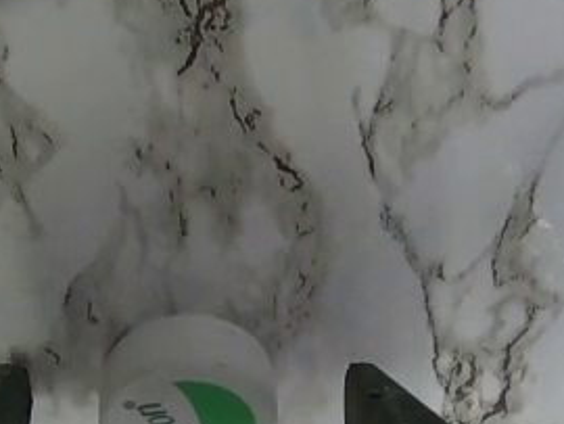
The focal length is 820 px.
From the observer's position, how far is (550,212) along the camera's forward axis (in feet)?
0.47

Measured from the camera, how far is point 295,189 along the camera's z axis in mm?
134

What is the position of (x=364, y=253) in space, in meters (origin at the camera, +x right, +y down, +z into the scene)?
(0.014, 0.007, 0.142)

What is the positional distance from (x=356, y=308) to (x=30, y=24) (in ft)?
0.24

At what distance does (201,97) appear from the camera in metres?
0.12

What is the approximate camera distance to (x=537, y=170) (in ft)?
0.45

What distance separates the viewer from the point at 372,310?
5.85 inches

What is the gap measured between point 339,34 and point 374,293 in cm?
4.8

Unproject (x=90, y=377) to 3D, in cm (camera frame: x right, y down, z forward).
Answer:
(-3.6, 3.1, 15.0)

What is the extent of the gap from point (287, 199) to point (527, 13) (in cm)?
4.5

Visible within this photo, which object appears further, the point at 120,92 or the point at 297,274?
the point at 297,274

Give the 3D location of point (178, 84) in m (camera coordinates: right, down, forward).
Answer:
(-0.015, -0.019, 0.122)

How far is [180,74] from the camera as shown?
121mm

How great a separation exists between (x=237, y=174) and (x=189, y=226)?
0.01 m

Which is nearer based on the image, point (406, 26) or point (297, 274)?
point (406, 26)

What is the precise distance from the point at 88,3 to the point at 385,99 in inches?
1.81

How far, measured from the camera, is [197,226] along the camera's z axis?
0.14 m

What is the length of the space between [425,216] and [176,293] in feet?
0.14

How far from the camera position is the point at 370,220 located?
139 millimetres

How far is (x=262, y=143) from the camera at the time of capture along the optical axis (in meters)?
0.13
